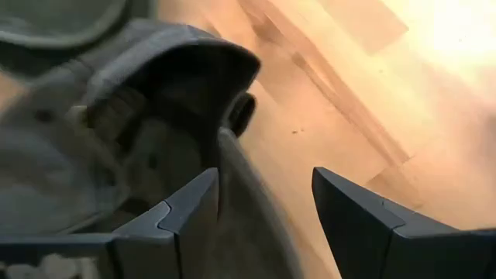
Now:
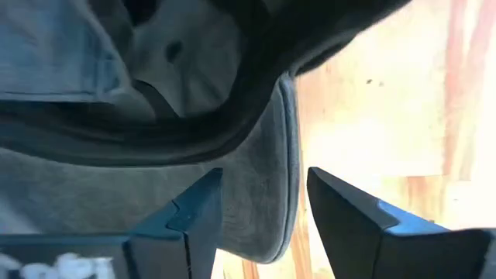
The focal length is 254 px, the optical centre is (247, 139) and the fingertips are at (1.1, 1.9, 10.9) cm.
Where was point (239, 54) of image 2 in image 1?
[198, 153]
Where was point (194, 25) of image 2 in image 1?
[162, 140]
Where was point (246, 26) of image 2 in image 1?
[197, 135]
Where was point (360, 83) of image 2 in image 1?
[289, 136]
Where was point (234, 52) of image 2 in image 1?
[195, 153]
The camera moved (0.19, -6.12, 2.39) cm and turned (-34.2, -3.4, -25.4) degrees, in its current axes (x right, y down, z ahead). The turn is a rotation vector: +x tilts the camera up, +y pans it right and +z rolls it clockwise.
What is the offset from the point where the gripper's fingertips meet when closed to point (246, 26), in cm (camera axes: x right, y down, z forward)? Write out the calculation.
Same point in image 1: (197, 135)
Lens distortion: small
Corrected for the turn = (197, 135) rotated by (34.2, 3.4, 25.4) degrees = (250, -58)
Disparity in y = -58 - 26 = -84 px
Pixels from centre = -58 - 139 = -197 px
Depth = (focal length * move down - pixels from centre * move ahead) / disparity = (254 * (-6.12) - (-197) * 2.39) / (-84) = (-1554.48 - (-470.83)) / (-84) = -1083.65 / (-84) = 12.9 cm
Right of the camera = (x - centre x) * depth / focal length = (246 - 247) * 12.9 / 254 = -0.1 cm
Down from the camera = (y - centre y) * depth / focal length = (26 - 139) * 12.9 / 254 = -5.7 cm
From the fingertips = (right, down, depth) - fingertips = (-0.1, -5.7, 12.9) - (1.1, 1.9, 10.9) = (-1.2, -7.6, 2.0) cm
Between the fingers? no
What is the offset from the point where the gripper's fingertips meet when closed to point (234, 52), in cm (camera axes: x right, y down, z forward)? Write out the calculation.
Same point in image 1: (195, 153)
Lens distortion: small
Corrected for the turn = (195, 153) rotated by (34.2, 3.4, 25.4) degrees = (239, -34)
Disparity in y = -34 - 52 = -86 px
Pixels from centre = -34 - 139 = -173 px
Depth = (focal length * move down - pixels from centre * move ahead) / disparity = (254 * (-6.12) - (-173) * 2.39) / (-86) = (-1554.48 - (-413.47)) / (-86) = -1141.01 / (-86) = 13.3 cm
Right of the camera = (x - centre x) * depth / focal length = (234 - 247) * 13.3 / 254 = -0.7 cm
Down from the camera = (y - centre y) * depth / focal length = (52 - 139) * 13.3 / 254 = -4.6 cm
From the fingertips = (right, down, depth) - fingertips = (-0.7, -4.6, 13.3) - (1.1, 1.9, 10.9) = (-1.8, -6.5, 2.4) cm
Between the fingers? no
